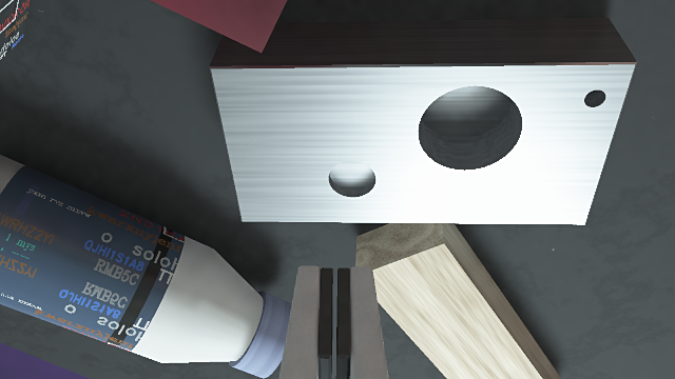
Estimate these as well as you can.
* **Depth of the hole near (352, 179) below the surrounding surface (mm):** 3 mm
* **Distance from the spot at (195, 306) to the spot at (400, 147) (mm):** 89 mm
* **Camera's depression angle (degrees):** 49 degrees
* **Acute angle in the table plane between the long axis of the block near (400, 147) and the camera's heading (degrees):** 84 degrees
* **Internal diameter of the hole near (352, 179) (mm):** 14 mm
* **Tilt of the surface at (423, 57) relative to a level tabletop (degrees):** 90 degrees
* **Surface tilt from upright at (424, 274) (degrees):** 90 degrees
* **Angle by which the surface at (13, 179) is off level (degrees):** 82 degrees
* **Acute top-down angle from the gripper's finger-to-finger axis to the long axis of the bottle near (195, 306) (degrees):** 31 degrees
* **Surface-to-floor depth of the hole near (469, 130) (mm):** 15 mm
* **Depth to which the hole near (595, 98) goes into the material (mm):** 6 mm
